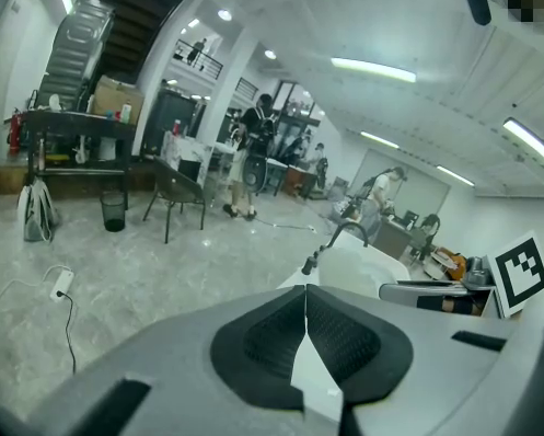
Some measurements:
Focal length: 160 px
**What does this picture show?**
It shows a busy indoor workspace with people, tables and equipment, seen from a camera mounted on a gripper.

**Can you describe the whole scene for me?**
This is a wide, distorted view of a large, bright indoor room with a shiny grey floor, white walls and long ceiling lights. A dark table, a dark chair and a waste bin are on the left, and several people are standing further back among desks and equipment. Grey and black gripper parts fill the bottom of the view, and a black-and-white square marker is on the right.

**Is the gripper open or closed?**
The gripper looks closed, with its two black fingers meeting in the middle.

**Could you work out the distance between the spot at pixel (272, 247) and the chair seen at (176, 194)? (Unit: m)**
1.14m.

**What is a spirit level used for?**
It is used to check whether a surface is perfectly horizontal or vertical.

